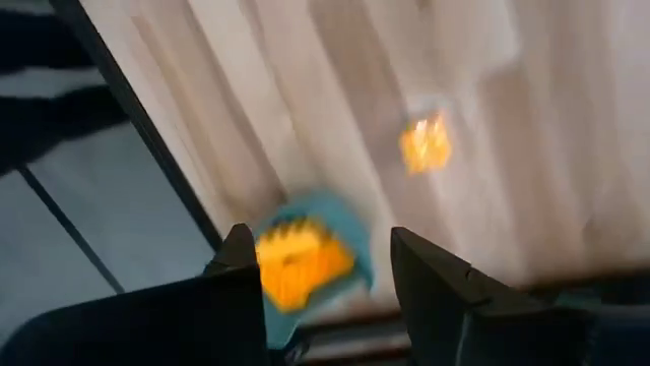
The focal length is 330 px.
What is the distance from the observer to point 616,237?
0.902 feet

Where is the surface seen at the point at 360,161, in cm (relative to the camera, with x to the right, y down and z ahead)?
(2.6, -2.0, 29.3)

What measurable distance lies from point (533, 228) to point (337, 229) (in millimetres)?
171

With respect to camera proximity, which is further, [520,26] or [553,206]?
[553,206]

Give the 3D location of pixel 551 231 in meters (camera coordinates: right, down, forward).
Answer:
(0.191, 0.041, 0.284)

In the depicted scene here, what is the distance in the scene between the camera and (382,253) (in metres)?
0.328

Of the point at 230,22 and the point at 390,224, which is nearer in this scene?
the point at 230,22

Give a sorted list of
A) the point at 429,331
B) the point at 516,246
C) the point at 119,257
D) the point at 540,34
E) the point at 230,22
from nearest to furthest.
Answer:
the point at 429,331 < the point at 540,34 < the point at 230,22 < the point at 516,246 < the point at 119,257

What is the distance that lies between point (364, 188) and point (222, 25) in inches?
7.15

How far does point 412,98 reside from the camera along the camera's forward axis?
0.262 metres

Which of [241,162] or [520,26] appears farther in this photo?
[241,162]

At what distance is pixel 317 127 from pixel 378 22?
95 mm

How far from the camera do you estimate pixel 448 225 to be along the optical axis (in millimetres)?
301

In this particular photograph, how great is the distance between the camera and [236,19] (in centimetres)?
26.4

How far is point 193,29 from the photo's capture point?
0.274m

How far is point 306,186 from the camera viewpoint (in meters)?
0.314

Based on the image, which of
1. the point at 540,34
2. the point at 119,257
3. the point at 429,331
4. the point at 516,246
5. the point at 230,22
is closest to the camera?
the point at 429,331

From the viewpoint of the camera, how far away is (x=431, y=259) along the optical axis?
0.084 meters

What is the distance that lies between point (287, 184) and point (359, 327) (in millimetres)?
179

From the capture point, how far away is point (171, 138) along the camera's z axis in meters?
0.322

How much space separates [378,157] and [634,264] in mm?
238

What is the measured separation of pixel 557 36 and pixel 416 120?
109mm

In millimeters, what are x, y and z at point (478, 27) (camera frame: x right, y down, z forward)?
(105, -111, 234)
